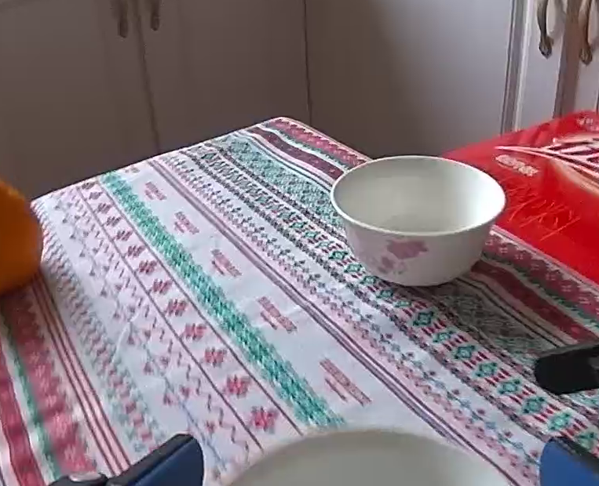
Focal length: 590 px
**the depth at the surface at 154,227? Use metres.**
0.467 metres

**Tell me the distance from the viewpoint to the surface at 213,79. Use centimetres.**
118.2 centimetres

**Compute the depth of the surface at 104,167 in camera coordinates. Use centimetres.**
111.8 centimetres

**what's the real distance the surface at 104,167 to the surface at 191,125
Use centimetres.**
20.0 centimetres

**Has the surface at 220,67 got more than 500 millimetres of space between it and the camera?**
yes

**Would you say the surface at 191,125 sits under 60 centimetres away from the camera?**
no

